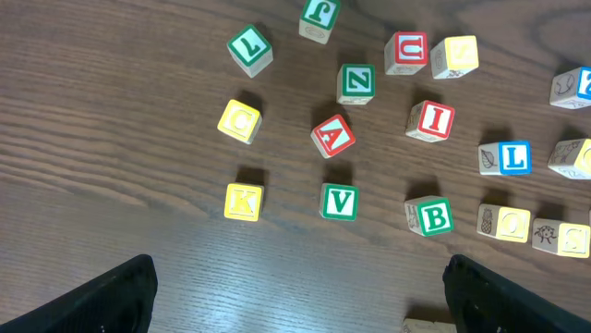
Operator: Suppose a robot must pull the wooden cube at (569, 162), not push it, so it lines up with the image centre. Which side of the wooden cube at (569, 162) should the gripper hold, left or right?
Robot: left
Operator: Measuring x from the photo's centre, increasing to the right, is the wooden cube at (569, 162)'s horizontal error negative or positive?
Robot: positive
